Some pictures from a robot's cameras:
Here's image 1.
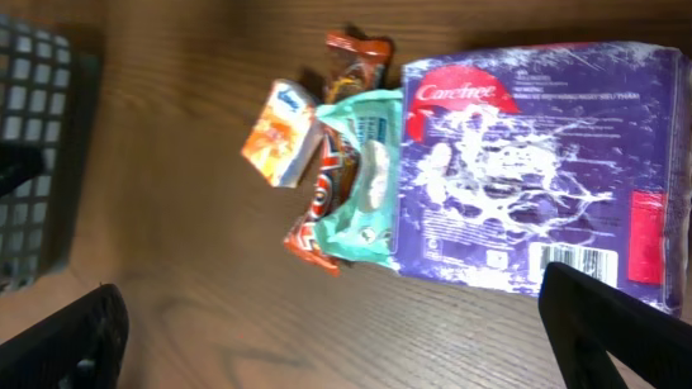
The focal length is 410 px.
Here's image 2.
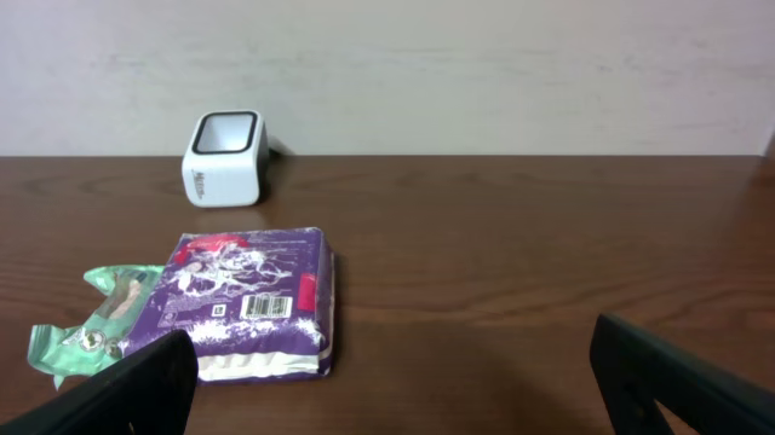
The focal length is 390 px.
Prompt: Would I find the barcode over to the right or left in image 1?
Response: Right

